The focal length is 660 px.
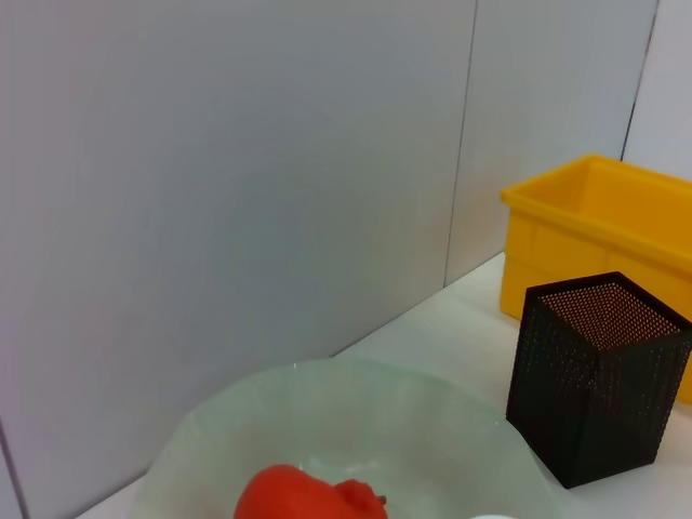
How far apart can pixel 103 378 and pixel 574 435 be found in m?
0.278

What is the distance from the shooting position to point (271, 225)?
427 millimetres

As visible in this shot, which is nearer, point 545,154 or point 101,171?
point 101,171

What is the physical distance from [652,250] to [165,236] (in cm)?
32.4

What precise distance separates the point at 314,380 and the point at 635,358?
7.53 inches

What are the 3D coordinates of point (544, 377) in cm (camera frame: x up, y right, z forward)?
(-7.3, 13.0, 41.9)

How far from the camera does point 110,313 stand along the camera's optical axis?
1.177 feet

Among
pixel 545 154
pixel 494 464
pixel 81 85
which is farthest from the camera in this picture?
pixel 545 154

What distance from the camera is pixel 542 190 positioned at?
1.854 feet

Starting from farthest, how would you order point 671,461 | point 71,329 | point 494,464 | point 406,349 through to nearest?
1. point 406,349
2. point 671,461
3. point 494,464
4. point 71,329

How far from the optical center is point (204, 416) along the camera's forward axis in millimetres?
392

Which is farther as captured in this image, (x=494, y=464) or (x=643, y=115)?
(x=643, y=115)

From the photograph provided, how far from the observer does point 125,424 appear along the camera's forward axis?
395 mm

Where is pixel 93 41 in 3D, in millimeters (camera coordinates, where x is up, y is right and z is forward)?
(100, -111, 300)

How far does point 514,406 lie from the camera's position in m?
0.460

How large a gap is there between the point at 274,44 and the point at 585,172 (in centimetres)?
35.2

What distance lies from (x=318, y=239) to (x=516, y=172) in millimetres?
281

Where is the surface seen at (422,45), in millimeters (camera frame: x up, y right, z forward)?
(156, 60, 478)

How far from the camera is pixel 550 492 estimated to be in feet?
1.171

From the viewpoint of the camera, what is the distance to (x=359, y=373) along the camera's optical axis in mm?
433

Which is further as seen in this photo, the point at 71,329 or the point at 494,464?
the point at 494,464

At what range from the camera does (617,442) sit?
1.355 ft

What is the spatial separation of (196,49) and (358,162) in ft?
0.527
